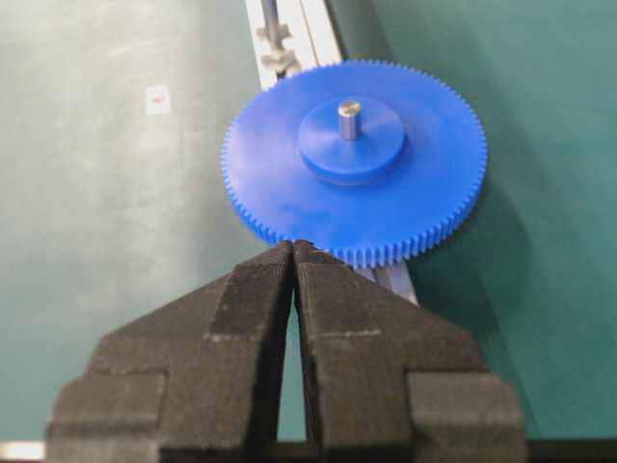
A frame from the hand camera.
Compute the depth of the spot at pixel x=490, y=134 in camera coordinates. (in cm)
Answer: 42.3cm
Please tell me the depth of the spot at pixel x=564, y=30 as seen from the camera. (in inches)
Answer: 18.8in
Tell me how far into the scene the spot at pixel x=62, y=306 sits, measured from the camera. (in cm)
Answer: 37.8cm
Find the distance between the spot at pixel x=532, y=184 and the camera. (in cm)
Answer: 39.5cm
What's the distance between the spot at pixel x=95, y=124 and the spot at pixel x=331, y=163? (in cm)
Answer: 22.0cm
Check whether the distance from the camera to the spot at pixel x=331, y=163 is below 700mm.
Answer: yep
